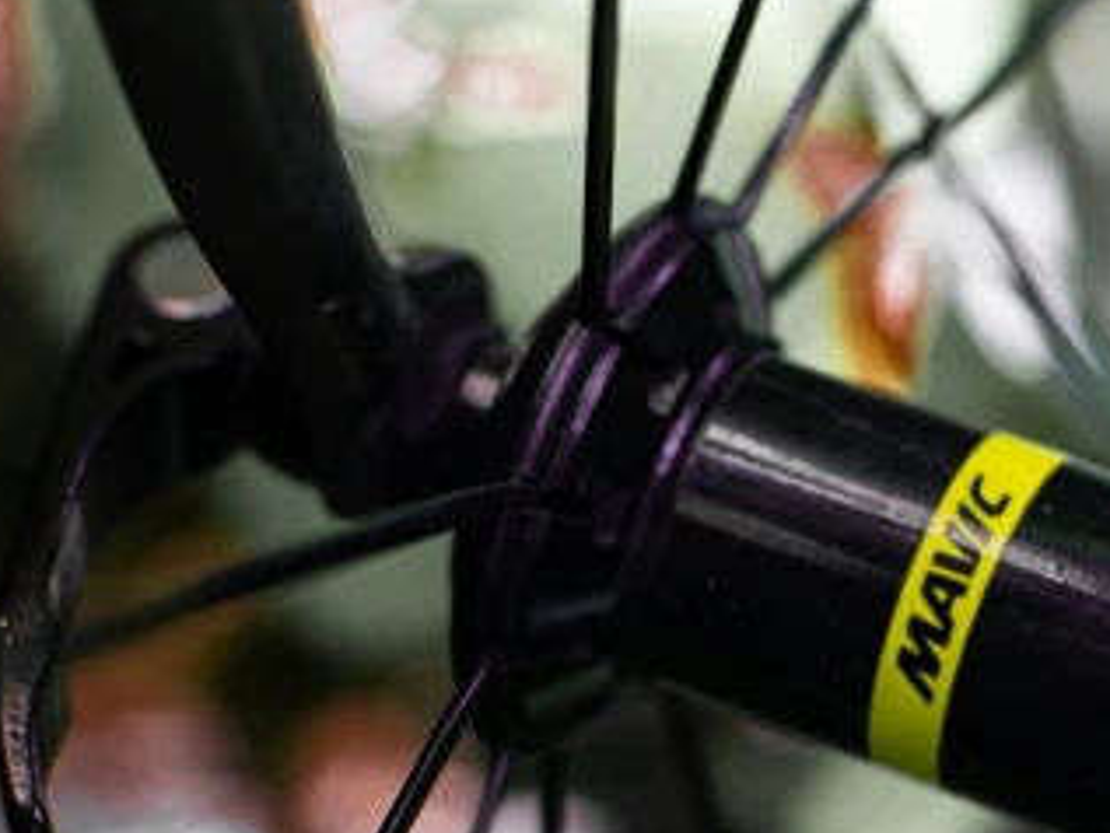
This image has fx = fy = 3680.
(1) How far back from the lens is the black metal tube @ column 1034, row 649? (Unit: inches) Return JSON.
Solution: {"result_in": 12.4}
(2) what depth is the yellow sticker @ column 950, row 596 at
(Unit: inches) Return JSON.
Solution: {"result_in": 12.5}
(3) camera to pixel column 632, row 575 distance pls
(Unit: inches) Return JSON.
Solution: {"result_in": 12.6}
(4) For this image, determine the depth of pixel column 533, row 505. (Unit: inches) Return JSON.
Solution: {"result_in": 12.3}
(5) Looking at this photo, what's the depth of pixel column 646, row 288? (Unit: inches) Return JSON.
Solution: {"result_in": 12.6}
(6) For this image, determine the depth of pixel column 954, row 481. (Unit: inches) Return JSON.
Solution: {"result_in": 12.6}
